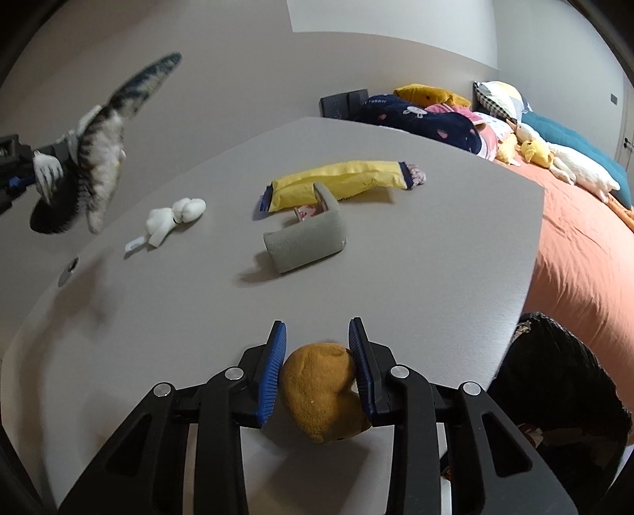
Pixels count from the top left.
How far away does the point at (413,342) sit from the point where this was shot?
12.6 centimeters
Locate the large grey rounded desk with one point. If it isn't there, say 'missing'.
(416,253)
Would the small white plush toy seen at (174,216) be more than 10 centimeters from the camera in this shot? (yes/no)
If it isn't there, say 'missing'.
Yes
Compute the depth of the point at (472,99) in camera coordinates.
107.1 centimeters
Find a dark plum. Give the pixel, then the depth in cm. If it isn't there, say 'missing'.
missing
